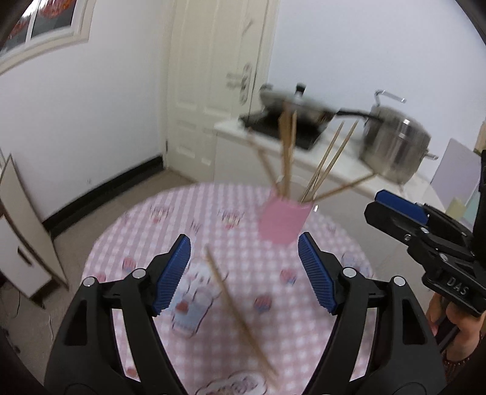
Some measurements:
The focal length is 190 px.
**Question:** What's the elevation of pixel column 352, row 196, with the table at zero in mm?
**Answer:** 21

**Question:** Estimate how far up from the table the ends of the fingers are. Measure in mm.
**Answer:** 178

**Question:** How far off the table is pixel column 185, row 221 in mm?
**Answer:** 0

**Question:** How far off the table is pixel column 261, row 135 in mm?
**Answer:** 68

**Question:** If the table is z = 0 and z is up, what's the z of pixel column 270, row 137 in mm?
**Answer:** 70

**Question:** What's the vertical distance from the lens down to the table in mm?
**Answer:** 282

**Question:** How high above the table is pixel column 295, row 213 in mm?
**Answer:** 88

